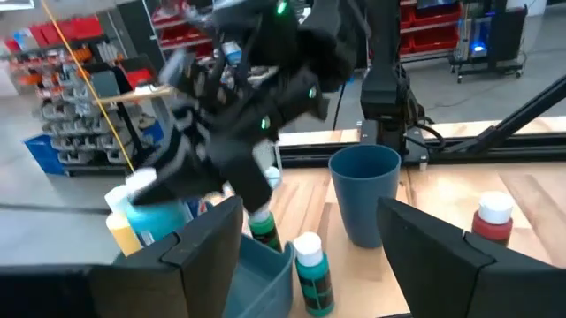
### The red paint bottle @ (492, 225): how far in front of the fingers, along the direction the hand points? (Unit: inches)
5.9 in

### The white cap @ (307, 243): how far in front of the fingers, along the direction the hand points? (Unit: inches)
5.6 in

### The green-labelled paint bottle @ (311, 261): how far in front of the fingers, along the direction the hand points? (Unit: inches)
5.3 in

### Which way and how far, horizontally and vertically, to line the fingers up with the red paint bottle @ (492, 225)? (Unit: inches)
right 7.8 in; down 4.1 in

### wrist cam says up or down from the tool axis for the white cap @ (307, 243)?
down

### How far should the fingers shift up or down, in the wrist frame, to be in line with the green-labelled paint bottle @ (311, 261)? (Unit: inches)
down 5.3 in

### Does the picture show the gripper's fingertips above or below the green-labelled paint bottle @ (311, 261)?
above

